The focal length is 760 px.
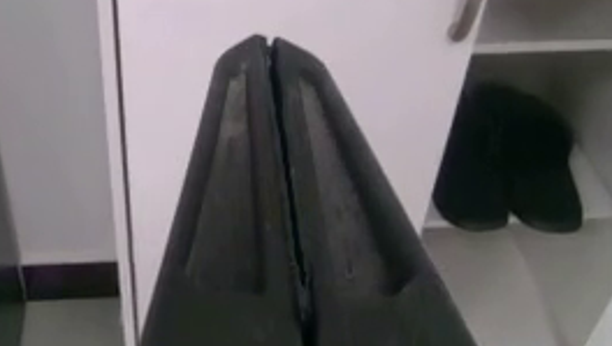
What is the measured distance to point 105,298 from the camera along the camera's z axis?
43.27 inches

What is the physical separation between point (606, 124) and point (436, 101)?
321mm

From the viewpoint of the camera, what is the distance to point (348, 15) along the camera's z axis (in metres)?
0.510

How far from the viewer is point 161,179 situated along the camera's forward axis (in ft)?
1.917

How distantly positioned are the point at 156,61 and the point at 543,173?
0.471 metres

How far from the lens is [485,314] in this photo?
97.0 cm

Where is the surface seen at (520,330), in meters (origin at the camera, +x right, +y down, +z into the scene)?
(0.246, 0.183, 0.968)

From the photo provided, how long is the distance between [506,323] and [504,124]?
257 mm

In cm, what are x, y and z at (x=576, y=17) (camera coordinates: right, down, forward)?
(22.4, -13.2, 67.3)

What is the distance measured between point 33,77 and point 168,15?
0.414 m

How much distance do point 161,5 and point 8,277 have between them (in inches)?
23.52

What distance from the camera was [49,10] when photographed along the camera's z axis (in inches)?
30.57

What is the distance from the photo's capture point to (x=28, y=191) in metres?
0.953

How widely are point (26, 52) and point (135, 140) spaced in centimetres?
33.3

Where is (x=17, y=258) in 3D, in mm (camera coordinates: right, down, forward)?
(-393, 117, 1013)

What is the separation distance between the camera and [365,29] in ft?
1.709

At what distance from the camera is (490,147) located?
2.752ft

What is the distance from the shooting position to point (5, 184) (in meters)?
0.920
